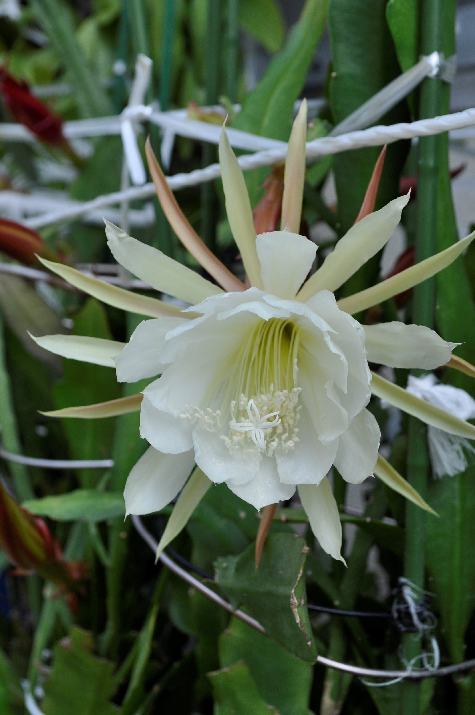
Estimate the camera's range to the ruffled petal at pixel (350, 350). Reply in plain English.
Roughly 25.9 centimeters.

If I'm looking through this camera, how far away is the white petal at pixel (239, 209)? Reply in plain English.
The camera is 28.1 centimeters from the white petal at pixel (239, 209).

